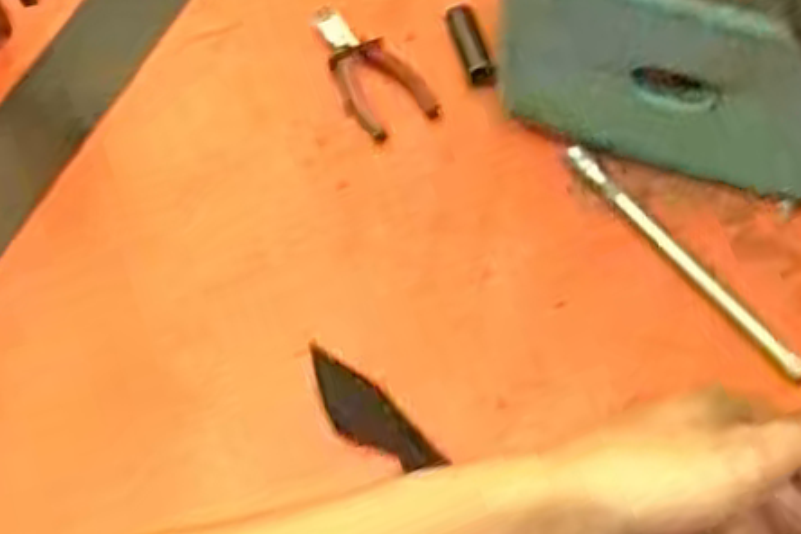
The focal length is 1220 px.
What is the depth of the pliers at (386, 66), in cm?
103.7
